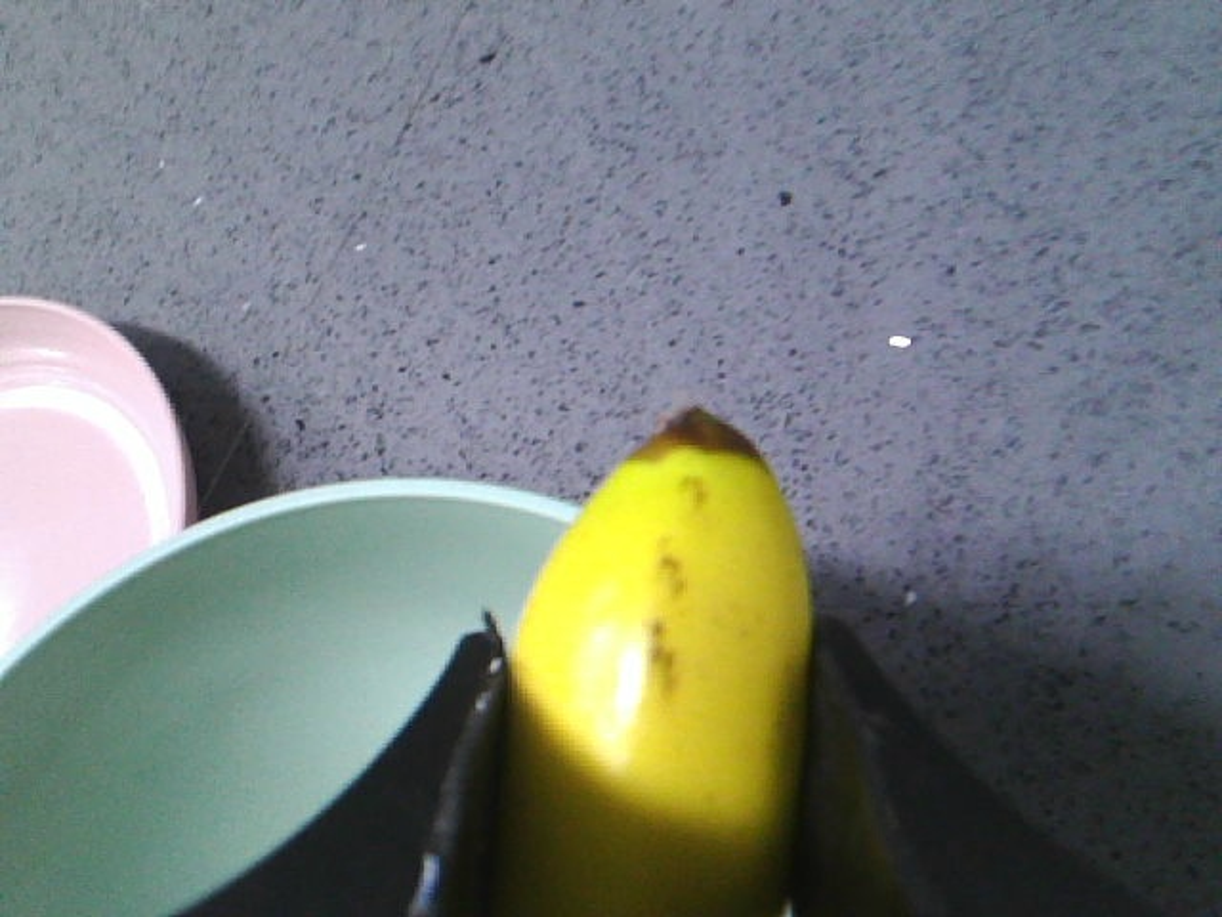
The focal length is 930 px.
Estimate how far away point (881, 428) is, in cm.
24.7
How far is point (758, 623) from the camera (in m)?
0.10
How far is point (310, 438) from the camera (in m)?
0.29
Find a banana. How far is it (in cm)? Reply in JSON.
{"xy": [659, 654], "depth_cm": 10.0}
